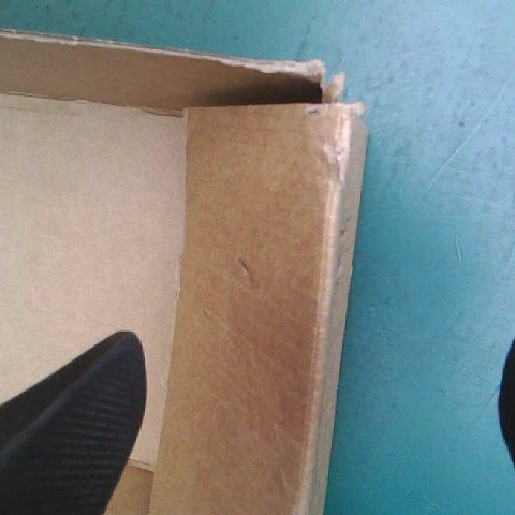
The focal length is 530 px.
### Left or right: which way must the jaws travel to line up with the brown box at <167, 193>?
left

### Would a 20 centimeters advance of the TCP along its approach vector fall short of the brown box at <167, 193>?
No

